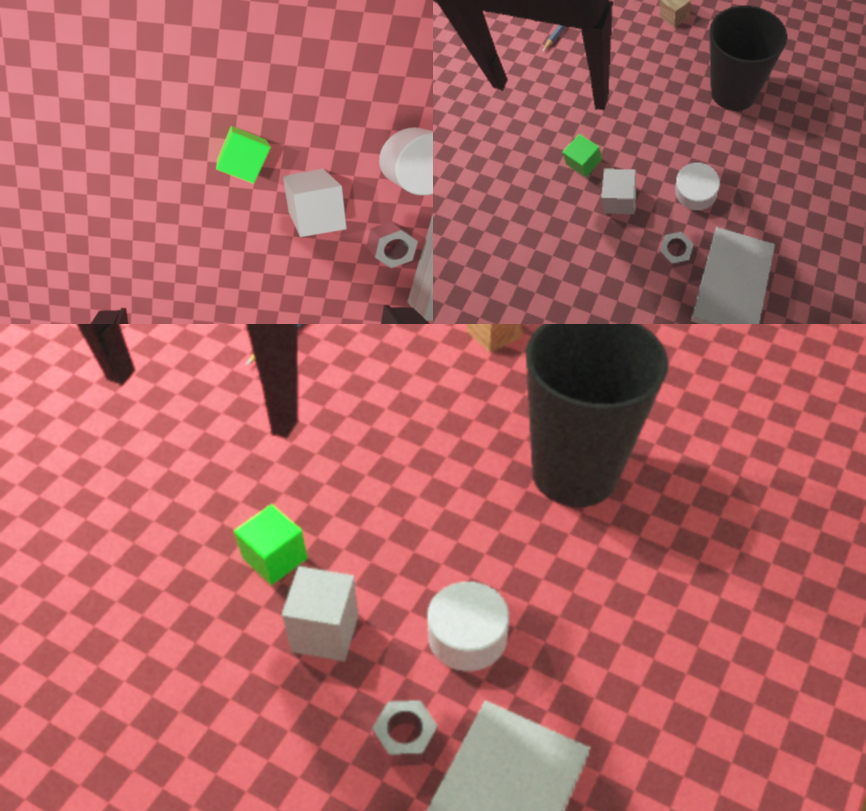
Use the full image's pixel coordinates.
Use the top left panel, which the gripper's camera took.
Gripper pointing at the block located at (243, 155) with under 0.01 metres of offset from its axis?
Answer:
No.
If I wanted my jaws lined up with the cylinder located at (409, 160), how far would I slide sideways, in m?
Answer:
About 0.130 metres right, I think.
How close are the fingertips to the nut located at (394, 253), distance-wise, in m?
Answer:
Around 0.219 metres to the nut located at (394, 253).
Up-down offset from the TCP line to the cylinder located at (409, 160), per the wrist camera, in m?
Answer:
0.019 metres up relative to the gripper axis.
